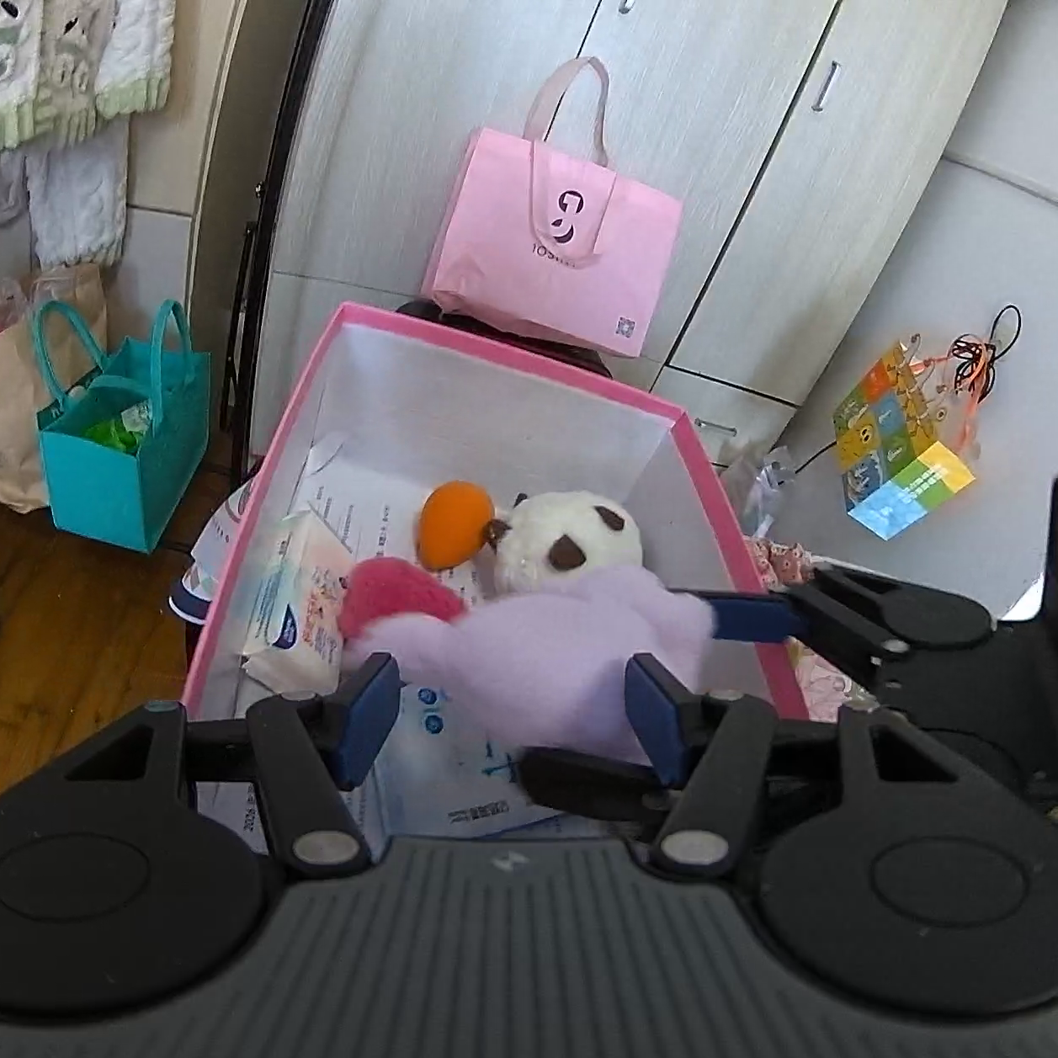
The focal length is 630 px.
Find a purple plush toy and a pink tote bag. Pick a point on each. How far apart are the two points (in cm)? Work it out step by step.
Purple plush toy: at (529, 667), depth ≈ 15.1 cm
Pink tote bag: at (552, 245), depth ≈ 80.5 cm
Difference across the image ≈ 41.7 cm
Depth difference = 80.5 − 15.1 = 65.4 cm
Straight-line distance = √(difference across the image² + depth difference²) = √(41.7² + 65.4²) = 77.6 cm
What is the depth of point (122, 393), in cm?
80.8
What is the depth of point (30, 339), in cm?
69.1
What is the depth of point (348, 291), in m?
0.934
